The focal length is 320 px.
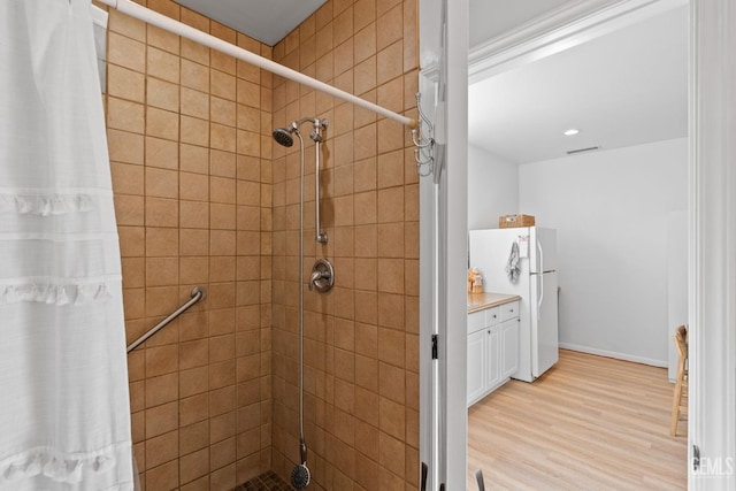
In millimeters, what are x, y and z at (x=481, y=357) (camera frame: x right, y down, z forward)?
(975, 960, 2797)

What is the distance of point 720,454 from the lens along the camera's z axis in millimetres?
792

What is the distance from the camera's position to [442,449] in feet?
2.12

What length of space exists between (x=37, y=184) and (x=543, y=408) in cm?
338

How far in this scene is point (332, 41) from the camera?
1476 mm

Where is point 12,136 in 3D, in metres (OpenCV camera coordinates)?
(-0.49, -0.15, 0.45)

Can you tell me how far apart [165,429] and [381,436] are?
99 cm

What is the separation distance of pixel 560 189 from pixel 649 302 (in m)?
1.76

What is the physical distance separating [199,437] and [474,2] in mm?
2300

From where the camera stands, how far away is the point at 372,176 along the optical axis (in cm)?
130

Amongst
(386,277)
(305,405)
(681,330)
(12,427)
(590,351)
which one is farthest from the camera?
(590,351)

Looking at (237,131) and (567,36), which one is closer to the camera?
(567,36)

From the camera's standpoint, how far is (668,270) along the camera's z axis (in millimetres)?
3455

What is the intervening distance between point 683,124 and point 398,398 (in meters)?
4.16

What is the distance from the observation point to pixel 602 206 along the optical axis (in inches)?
168

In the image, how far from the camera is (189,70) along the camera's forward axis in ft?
5.03

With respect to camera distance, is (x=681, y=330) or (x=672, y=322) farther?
(x=672, y=322)

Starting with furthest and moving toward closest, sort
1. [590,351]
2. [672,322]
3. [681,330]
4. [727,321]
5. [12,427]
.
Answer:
[590,351] > [672,322] > [681,330] > [727,321] > [12,427]

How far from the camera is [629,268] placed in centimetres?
407

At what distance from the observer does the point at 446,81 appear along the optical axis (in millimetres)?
602

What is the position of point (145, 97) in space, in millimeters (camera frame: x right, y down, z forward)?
(-973, -648, 1420)

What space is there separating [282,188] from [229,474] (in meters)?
1.48
